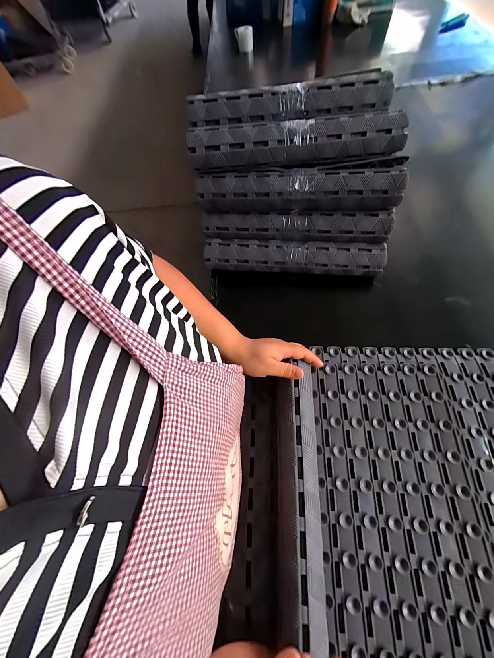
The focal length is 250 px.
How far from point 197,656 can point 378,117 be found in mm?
716

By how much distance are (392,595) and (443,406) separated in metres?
0.28

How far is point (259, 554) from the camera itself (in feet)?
1.18

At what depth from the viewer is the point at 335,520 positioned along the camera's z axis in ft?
1.22

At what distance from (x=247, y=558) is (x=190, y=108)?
793 millimetres

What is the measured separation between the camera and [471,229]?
0.69 metres

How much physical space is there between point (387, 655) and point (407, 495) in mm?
292

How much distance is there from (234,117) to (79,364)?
1.827 feet

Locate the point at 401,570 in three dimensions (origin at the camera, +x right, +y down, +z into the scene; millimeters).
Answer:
(216, 338, 344)

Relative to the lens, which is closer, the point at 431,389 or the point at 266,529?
the point at 266,529

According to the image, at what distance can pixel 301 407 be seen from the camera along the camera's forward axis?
1.294 feet

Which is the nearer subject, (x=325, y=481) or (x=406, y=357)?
(x=325, y=481)

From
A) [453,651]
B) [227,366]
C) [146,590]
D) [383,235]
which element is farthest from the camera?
[383,235]

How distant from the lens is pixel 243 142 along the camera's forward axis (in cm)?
45.1

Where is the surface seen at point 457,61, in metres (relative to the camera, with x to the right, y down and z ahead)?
(0.818, -1.042, 0.960)

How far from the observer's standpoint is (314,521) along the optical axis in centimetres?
33.4

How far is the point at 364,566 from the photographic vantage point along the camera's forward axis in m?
0.35

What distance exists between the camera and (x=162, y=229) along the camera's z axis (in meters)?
0.60

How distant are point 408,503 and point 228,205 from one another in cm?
54.6

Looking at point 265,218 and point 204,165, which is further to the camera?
point 265,218

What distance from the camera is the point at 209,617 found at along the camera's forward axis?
203 millimetres

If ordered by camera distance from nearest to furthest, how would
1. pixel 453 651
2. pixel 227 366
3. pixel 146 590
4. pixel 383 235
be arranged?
1. pixel 146 590
2. pixel 227 366
3. pixel 453 651
4. pixel 383 235

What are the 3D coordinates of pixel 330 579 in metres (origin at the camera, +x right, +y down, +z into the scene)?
(0.117, 0.351, 0.345)
